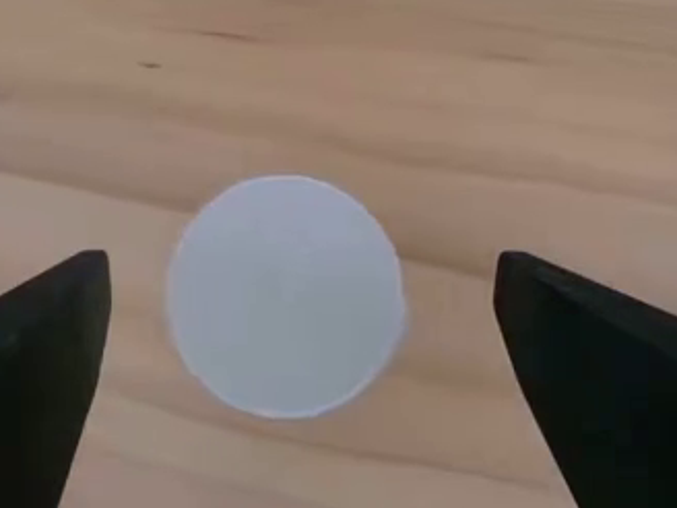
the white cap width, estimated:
45 millimeters
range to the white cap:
126 millimeters
